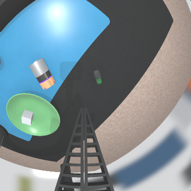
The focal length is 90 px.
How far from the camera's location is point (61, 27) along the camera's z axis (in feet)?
0.445

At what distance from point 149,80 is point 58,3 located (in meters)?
1.615

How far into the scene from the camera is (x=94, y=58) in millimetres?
197

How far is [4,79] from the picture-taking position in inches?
5.34

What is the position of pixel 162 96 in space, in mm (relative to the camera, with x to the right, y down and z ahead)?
(1756, 31, 1842)

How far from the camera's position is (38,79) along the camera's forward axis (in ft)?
0.486

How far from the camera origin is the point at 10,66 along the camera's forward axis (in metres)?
0.130

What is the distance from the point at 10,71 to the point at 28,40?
0.292 feet

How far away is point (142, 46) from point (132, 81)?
119 millimetres

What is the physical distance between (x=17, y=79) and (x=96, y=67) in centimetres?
20.2

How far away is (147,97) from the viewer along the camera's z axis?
157.6 cm

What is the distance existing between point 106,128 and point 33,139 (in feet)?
4.975

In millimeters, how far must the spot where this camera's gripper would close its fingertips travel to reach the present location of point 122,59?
174

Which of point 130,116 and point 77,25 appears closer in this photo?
point 77,25

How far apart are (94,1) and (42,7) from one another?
4.57 inches

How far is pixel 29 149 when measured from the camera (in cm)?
30.5

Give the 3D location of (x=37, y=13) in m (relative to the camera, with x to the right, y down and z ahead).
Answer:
(-0.113, -0.175, 0.097)

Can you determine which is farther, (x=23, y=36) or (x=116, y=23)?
(x=116, y=23)

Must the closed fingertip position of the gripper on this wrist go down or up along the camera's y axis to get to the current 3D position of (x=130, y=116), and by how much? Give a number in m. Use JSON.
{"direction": "down", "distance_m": 0.397}

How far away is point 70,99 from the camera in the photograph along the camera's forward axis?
23.3 cm

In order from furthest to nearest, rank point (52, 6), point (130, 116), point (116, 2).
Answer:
point (130, 116)
point (116, 2)
point (52, 6)

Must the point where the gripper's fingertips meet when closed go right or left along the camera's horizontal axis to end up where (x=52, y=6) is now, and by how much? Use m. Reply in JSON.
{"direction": "left", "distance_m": 0.064}

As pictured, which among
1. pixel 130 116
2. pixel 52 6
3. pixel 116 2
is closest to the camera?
pixel 52 6

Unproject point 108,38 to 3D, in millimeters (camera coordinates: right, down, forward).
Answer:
(35, -135, 180)

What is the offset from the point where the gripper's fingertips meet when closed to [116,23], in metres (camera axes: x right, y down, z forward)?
(0.073, -0.193, 0.039)

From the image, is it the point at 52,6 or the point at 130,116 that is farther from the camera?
the point at 130,116

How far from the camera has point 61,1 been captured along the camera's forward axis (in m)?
0.100
